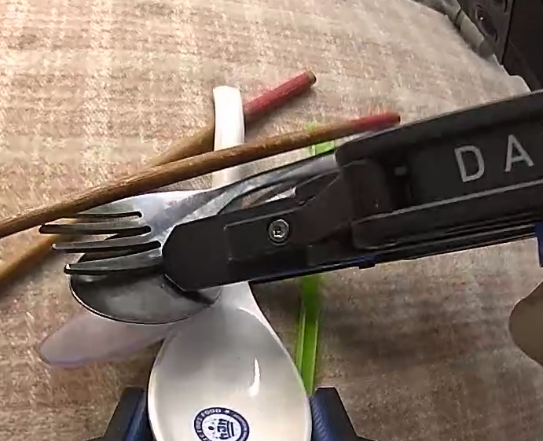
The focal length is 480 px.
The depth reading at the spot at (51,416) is 12 cm.
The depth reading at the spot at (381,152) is 8 cm.
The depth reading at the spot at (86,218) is 13 cm.
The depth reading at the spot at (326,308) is 17 cm.
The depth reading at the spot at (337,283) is 18 cm.
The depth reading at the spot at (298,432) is 11 cm.
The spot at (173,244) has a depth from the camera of 13 cm.
